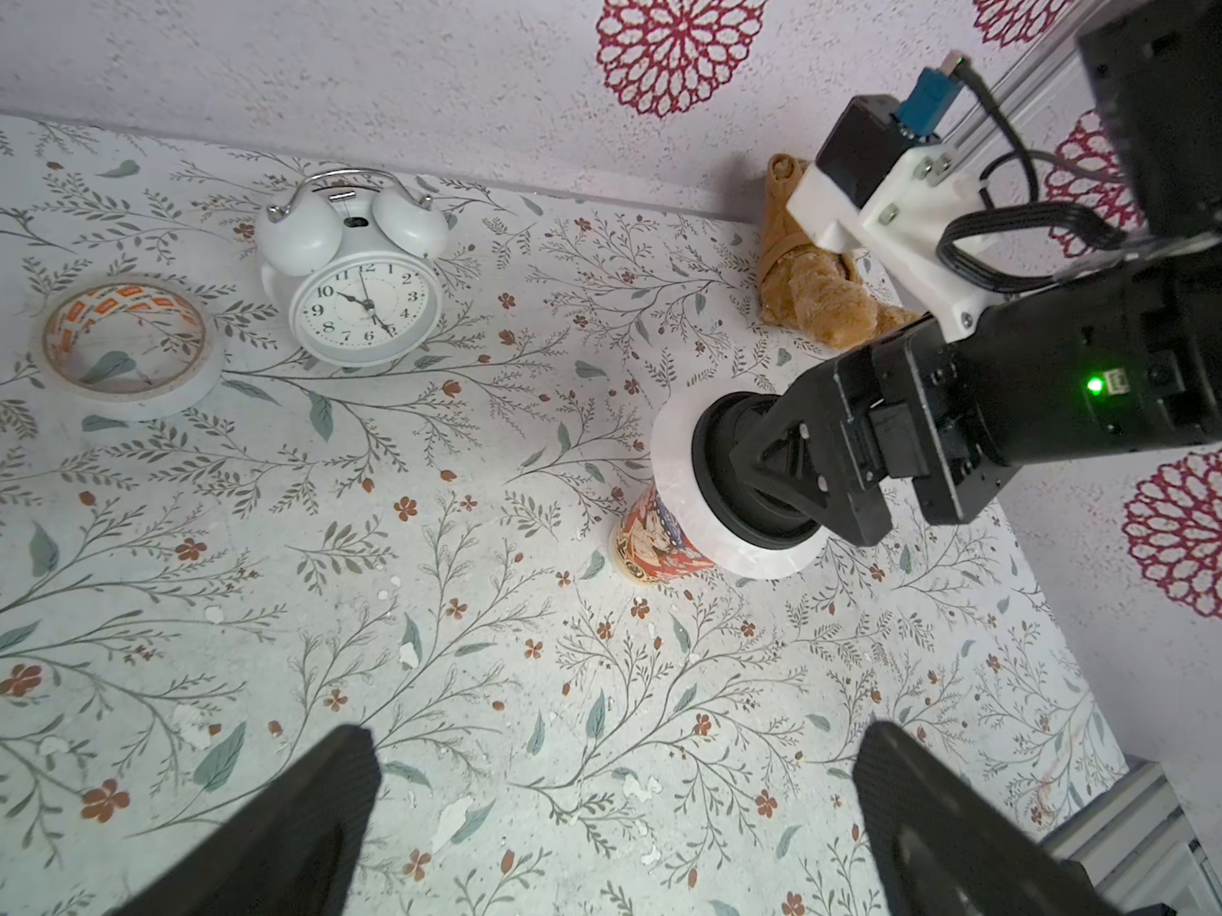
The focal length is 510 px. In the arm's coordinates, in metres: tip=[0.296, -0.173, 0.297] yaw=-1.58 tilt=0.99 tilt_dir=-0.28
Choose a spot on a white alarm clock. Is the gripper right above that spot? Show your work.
White alarm clock: pixel (350, 241)
Spot straight below the gripper: (462, 741)
Offset right in the image ≈ -0.112 m
Offset up in the image ≈ 0.255 m
Image right, in the arm's axes = (cos(yaw), sin(yaw)) = (cos(-1.58), sin(-1.58)) = (-0.009, -1.000)
Image up, in the arm's axes = (-sin(yaw), cos(yaw)) = (1.000, -0.009)
Move = offset right · image right + offset up · image up = -0.112 · (-0.009, -1.000) + 0.255 · (1.000, -0.009) = (0.256, 0.110) m
New position = tip + move = (0.296, -0.173) + (0.256, 0.110) = (0.552, -0.063) m
Length of the move = √(0.256² + 0.110²) = 0.279 m
Lined up (within 0.02 m)? 0.279 ≥ 0.02, so no
